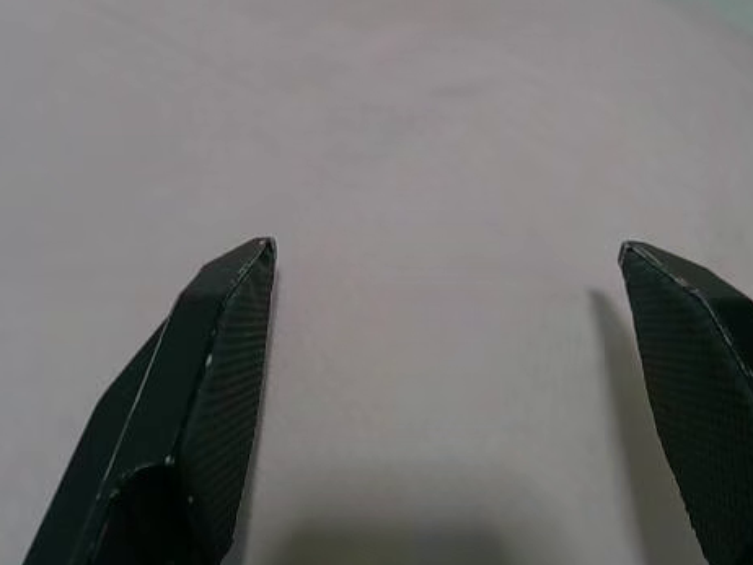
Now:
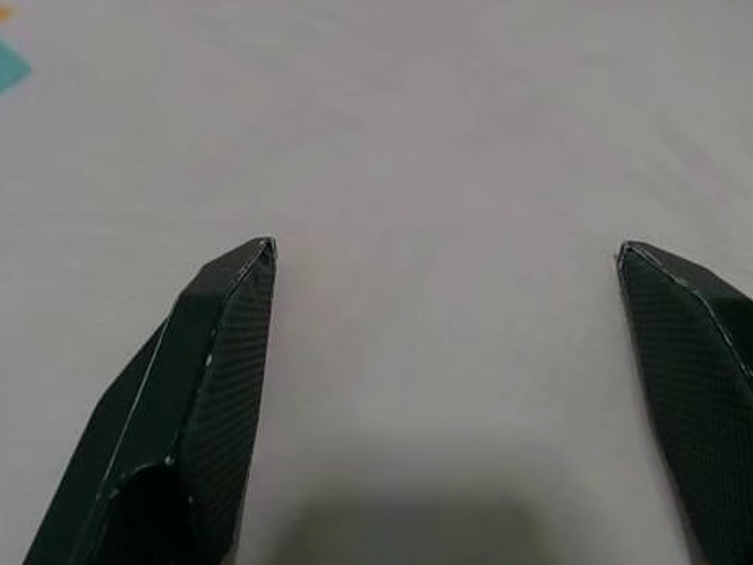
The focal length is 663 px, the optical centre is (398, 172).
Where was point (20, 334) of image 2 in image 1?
out of view
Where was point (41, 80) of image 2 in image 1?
out of view
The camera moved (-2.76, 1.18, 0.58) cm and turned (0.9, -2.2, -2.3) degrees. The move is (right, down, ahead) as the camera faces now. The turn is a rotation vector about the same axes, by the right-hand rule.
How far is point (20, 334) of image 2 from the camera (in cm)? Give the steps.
In image 1: out of view, so can't triangulate
Depth ≈ 10.7 cm
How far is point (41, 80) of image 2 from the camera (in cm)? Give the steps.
In image 1: out of view, so can't triangulate
Depth ≈ 14.9 cm
